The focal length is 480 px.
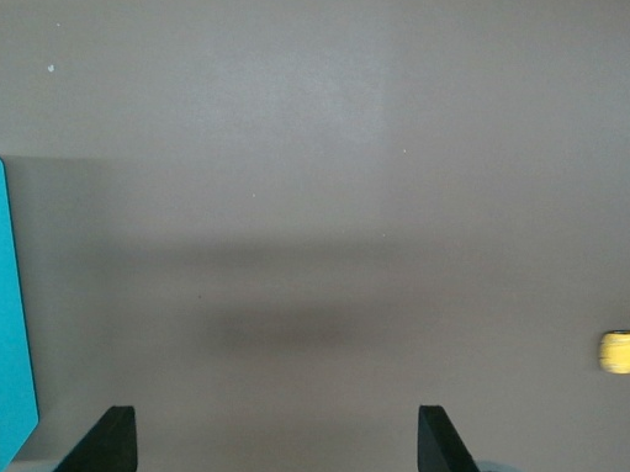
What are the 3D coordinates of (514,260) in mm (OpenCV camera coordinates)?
(219, 27, 526)

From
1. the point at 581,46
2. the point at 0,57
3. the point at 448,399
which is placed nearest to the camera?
the point at 0,57

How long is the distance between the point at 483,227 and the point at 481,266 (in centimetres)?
4.4

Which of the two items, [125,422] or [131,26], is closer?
[125,422]

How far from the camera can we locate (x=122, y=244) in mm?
496

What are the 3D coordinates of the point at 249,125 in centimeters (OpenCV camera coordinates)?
(-6.6, -11.2, 47.9)

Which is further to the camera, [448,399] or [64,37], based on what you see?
[448,399]

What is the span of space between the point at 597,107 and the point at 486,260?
19.5cm

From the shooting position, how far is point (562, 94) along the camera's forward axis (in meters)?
0.492

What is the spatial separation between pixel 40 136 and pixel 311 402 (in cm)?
40.3

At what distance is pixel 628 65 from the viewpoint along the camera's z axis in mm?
490

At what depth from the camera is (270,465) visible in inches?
21.99

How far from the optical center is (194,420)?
0.542 m

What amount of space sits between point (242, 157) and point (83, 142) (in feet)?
0.523

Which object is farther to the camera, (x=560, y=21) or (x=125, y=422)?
(x=560, y=21)

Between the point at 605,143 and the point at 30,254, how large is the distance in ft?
2.025

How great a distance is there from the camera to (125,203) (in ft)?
1.601

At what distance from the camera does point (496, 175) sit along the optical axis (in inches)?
19.89

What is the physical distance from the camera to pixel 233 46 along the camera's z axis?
0.463 metres

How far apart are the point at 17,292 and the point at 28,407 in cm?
12.7

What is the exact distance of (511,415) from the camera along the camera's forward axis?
0.565m

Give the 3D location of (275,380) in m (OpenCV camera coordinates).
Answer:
(-0.044, 0.162, 0.537)

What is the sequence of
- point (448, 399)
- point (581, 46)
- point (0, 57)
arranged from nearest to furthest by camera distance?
1. point (0, 57)
2. point (581, 46)
3. point (448, 399)
